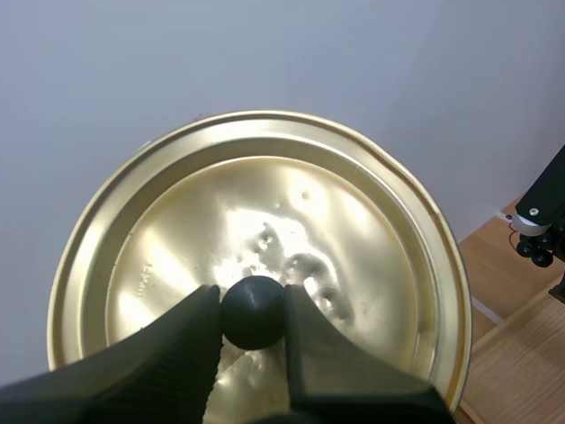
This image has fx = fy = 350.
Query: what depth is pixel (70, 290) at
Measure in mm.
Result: Somewhere near 148 mm.
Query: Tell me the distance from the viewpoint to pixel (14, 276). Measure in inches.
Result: Its depth is about 12.1 in.
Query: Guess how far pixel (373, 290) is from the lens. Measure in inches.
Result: It's about 5.9 in away.
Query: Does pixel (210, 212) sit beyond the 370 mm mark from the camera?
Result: no
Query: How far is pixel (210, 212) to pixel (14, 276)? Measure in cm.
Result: Straight line: 25.6 cm.
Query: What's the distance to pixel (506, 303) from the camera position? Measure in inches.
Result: It's 19.8 in away.
